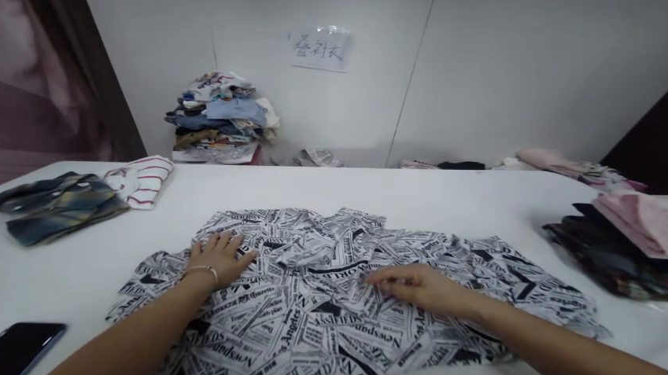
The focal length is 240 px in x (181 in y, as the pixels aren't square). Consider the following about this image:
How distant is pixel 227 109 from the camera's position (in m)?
1.029

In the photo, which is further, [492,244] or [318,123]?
[318,123]

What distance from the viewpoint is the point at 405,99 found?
4.675ft

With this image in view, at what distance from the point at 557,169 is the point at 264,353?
225.1 cm

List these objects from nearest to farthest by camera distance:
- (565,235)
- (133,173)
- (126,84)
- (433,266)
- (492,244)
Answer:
(433,266)
(492,244)
(565,235)
(133,173)
(126,84)

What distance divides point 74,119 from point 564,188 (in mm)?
2256

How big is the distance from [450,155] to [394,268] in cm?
165.2

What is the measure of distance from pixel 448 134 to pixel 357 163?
625 mm

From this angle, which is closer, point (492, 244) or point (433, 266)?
point (433, 266)

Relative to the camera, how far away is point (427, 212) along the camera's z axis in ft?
2.289

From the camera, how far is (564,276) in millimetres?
522

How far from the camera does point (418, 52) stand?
1.259m

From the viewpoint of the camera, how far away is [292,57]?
1.189 metres

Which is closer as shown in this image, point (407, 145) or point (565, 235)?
point (565, 235)

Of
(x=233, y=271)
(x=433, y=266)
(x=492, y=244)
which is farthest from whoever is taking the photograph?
(x=492, y=244)

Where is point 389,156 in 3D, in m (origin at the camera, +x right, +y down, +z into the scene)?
(0.365, -0.276, 1.671)

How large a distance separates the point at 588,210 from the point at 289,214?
2.118 ft

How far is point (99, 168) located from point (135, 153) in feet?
3.398

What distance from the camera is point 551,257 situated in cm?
56.9

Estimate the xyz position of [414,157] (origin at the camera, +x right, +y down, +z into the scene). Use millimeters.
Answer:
(540, -275, 1721)

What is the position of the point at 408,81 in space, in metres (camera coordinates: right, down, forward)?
(0.397, -0.768, 1.353)

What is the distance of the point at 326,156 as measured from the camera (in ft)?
5.083

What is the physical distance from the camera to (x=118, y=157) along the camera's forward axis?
1580 millimetres
